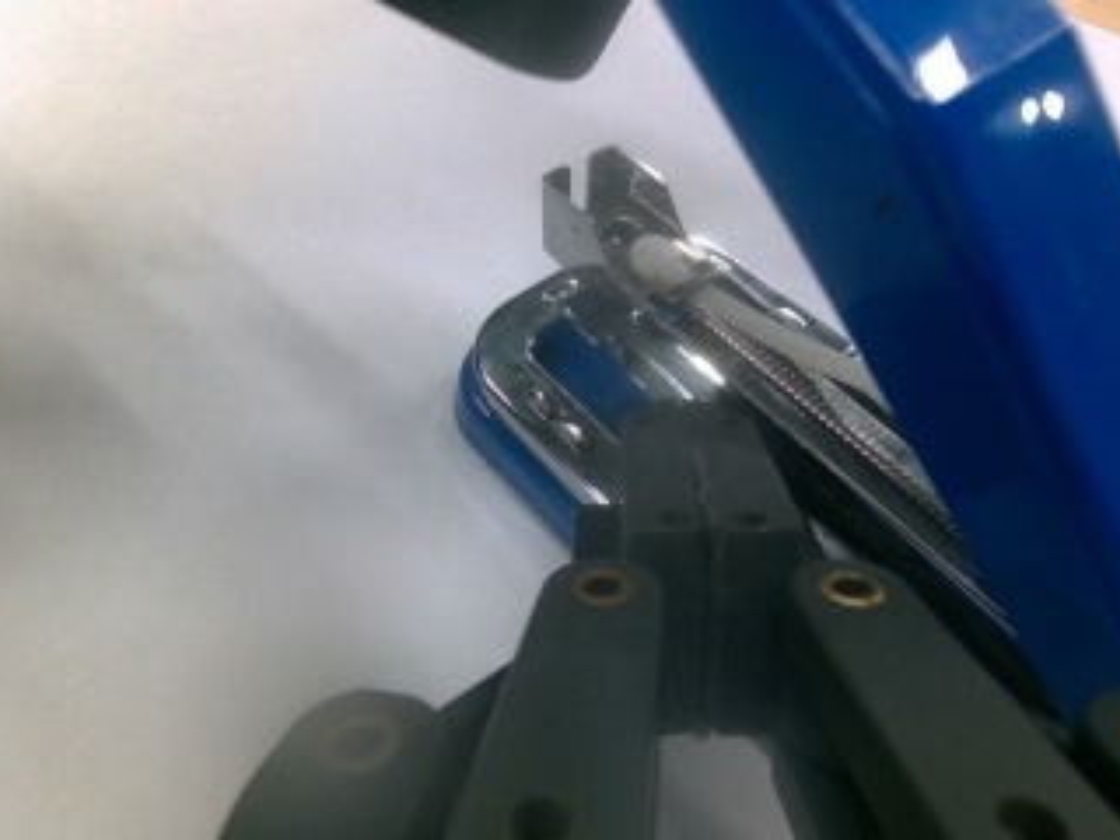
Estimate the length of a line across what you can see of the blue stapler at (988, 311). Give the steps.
Physical size ≈ 5.4 cm
Edges: (899, 557), (1081, 57)
Size in pixels = √((1081 - 899)² + (557 - 57)²) = 532 px
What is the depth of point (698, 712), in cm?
6.9
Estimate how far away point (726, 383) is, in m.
0.10
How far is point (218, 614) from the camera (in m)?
0.11
